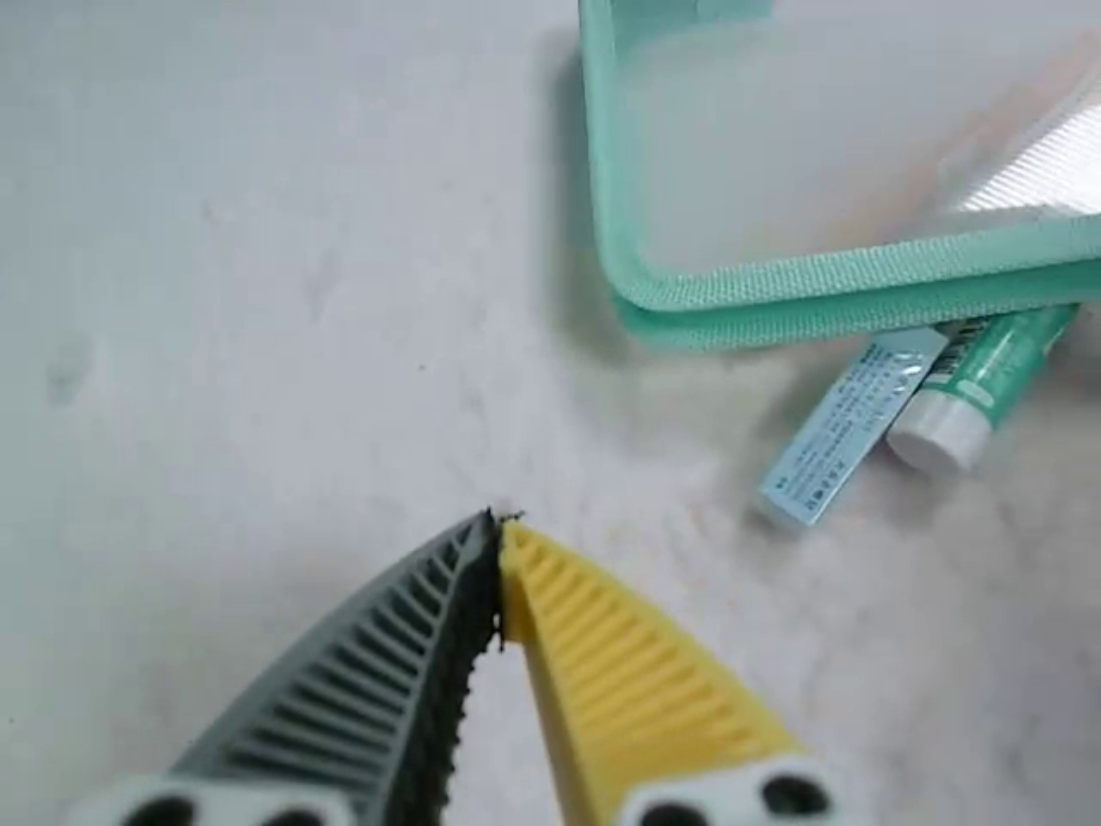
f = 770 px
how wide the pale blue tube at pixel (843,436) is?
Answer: Approx. 0.015 metres
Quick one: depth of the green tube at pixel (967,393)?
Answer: Approx. 0.176 metres
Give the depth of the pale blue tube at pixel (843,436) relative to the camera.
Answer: Approx. 0.180 metres
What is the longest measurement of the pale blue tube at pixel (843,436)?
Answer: Approx. 0.058 metres
